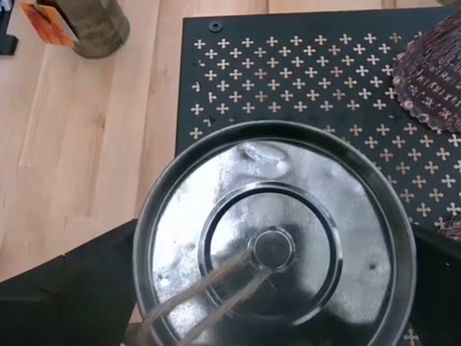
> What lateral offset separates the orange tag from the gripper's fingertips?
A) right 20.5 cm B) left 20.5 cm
B) left 20.5 cm
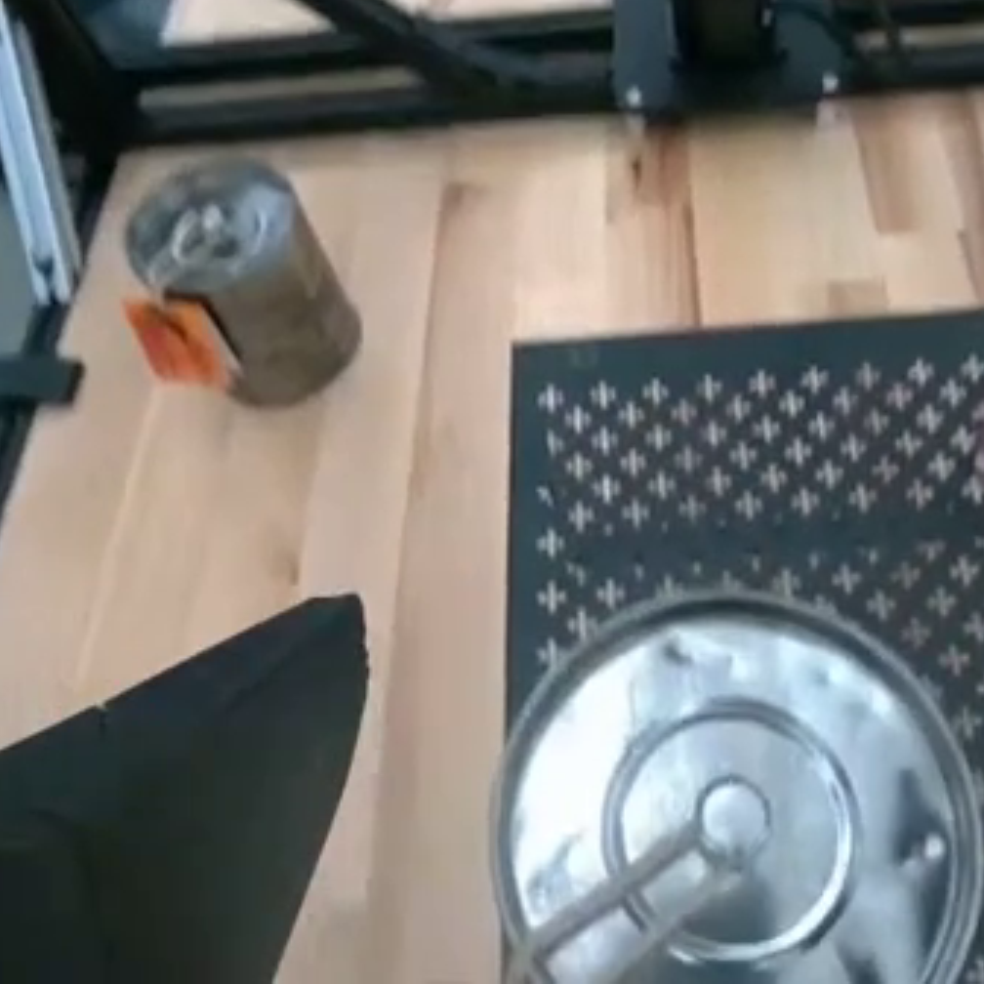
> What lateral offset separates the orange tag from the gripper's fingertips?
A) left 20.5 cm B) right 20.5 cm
A) left 20.5 cm
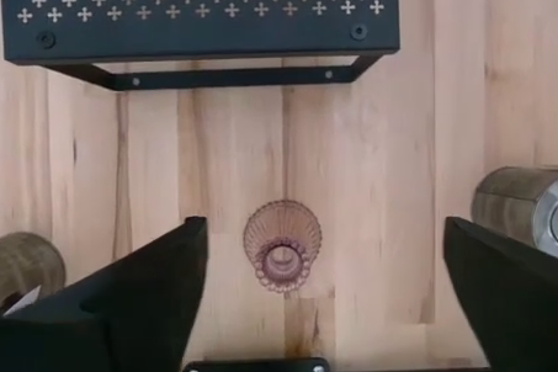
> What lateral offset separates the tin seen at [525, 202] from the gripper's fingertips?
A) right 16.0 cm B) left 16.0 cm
A) right 16.0 cm
